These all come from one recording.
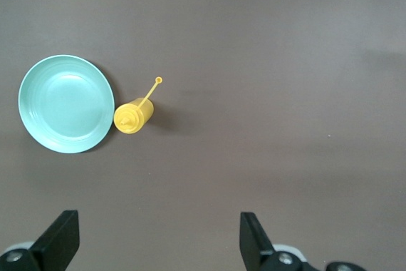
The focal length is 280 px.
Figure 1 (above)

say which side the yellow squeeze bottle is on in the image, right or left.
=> Left
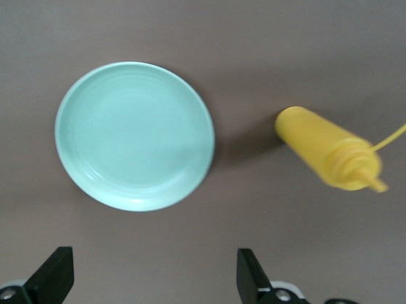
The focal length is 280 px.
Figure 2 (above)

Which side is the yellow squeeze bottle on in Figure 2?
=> Right
